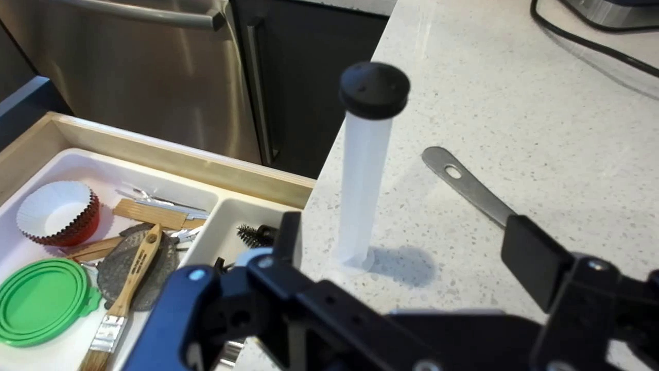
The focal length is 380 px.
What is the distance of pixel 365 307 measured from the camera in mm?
89

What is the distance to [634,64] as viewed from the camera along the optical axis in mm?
373

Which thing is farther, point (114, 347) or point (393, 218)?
point (114, 347)

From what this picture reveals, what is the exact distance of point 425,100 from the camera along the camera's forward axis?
37.4 cm

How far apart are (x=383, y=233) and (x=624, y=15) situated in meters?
0.421

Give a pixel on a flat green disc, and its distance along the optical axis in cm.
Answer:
(44, 301), 39.3 cm

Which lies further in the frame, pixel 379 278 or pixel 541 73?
pixel 541 73

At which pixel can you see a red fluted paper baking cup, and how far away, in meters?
(58, 214), 0.429 meters

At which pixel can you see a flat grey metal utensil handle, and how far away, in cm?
(470,189), 30.2 cm

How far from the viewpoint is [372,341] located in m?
0.076

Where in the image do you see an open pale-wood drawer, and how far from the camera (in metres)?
(180, 161), 0.435 metres

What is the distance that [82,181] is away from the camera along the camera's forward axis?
488 mm

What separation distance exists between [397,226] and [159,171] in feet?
1.033

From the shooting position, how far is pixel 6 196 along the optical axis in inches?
16.73

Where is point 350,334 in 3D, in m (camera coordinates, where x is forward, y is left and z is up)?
(0.080, -0.004, -0.031)

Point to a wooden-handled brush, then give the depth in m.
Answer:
[131,279], 0.398 m

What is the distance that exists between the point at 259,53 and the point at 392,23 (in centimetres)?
29.3

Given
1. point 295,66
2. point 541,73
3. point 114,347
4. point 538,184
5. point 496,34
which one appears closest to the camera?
point 538,184

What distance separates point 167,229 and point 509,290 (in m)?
0.376

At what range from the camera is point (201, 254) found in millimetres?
404

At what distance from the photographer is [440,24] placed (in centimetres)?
46.7

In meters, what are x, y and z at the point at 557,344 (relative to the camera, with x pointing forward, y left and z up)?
(0.075, -0.044, -0.031)
